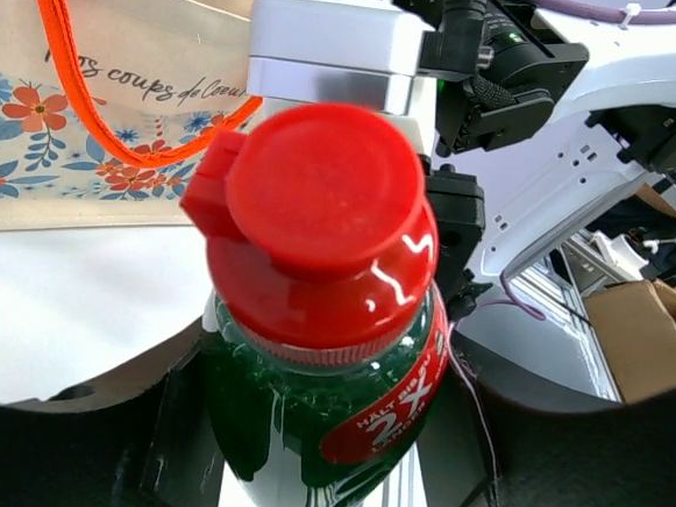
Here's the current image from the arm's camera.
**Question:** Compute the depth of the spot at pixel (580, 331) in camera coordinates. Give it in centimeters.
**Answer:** 100.8 cm

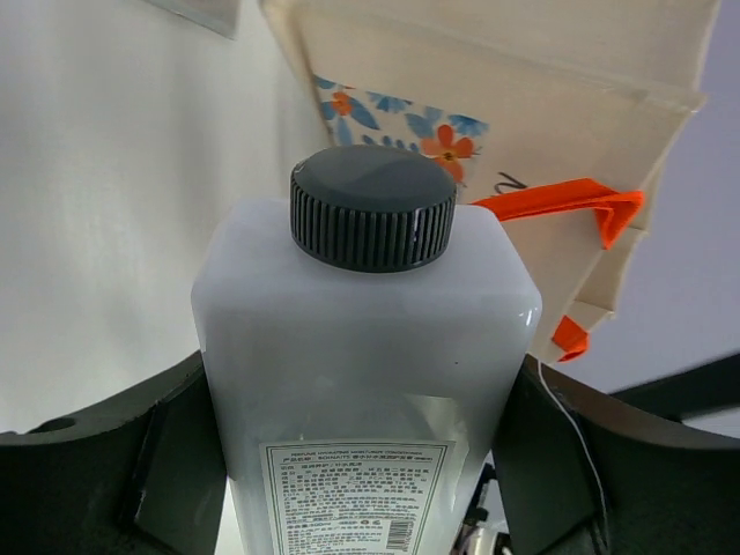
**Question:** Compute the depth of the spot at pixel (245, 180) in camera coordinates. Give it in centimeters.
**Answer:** 29.5 cm

